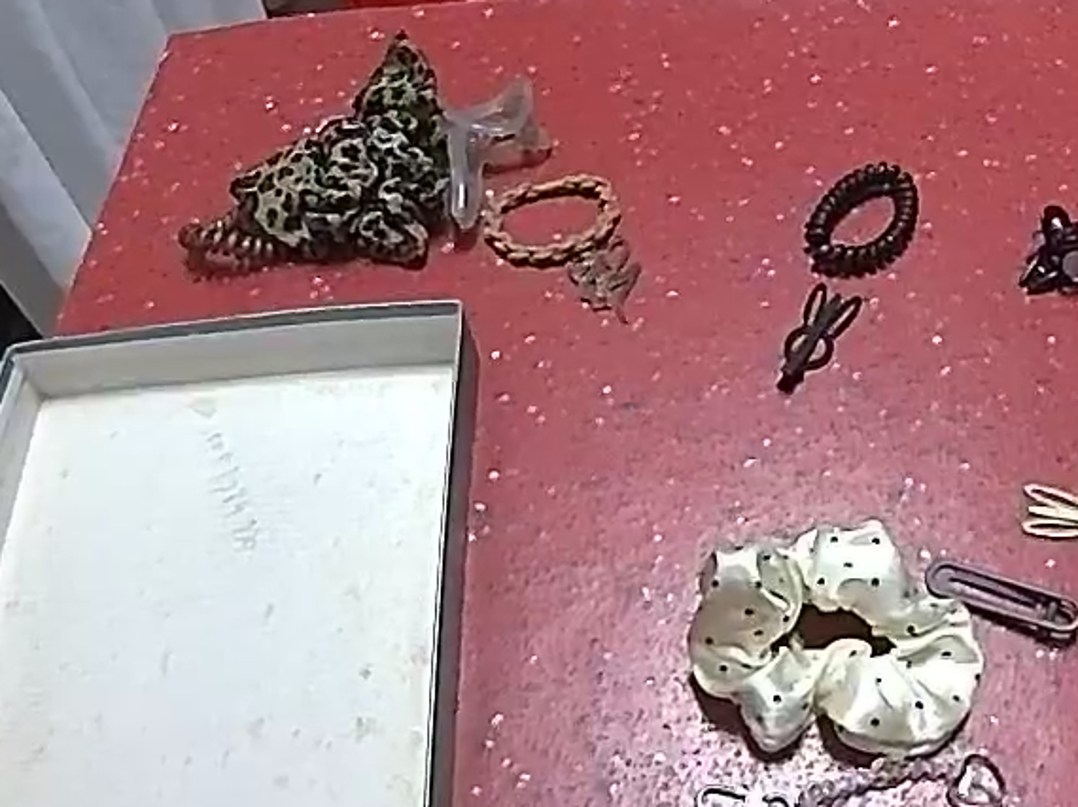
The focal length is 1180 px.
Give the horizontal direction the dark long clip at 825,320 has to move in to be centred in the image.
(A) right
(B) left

(B) left

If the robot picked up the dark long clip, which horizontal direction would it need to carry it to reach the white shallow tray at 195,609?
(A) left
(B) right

(A) left

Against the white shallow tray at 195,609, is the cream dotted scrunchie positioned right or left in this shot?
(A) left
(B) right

(B) right

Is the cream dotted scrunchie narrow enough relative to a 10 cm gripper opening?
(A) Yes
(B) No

(A) Yes

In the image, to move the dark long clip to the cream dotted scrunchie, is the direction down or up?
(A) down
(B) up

(A) down

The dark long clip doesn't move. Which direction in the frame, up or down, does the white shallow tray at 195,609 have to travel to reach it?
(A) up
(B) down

(A) up

